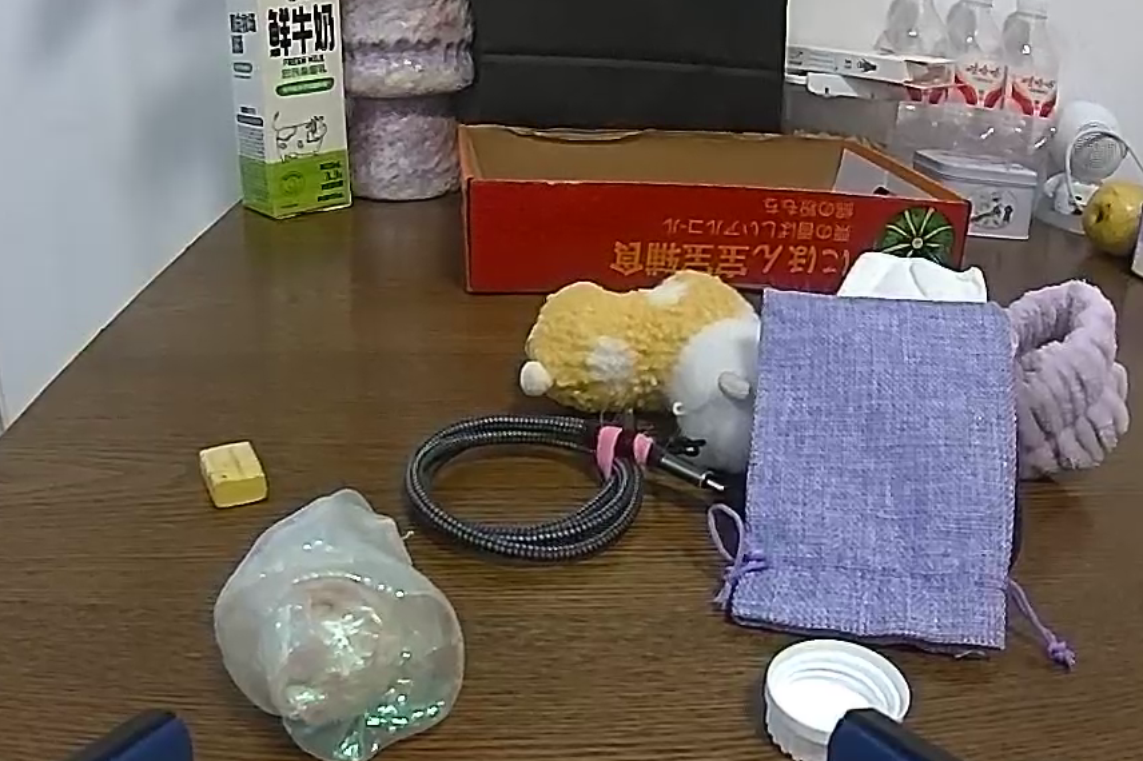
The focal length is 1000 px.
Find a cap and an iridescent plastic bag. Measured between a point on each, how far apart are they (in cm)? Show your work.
Cap: pixel (816, 681), depth ≈ 26.9 cm
Iridescent plastic bag: pixel (326, 621), depth ≈ 24.1 cm
Difference in the image plane ≈ 13.4 cm
Depth difference = 26.9 − 24.1 = 2.8 cm
Straight-line distance = √(difference in the image plane² + depth difference²) = √(13.4² + 2.8²) = 13.7 cm
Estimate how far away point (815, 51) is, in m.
0.77
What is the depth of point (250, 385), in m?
0.49
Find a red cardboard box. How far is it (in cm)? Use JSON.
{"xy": [556, 206], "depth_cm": 57.5}
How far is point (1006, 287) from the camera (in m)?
0.67
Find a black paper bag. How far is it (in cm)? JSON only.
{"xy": [630, 0], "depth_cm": 75.2}
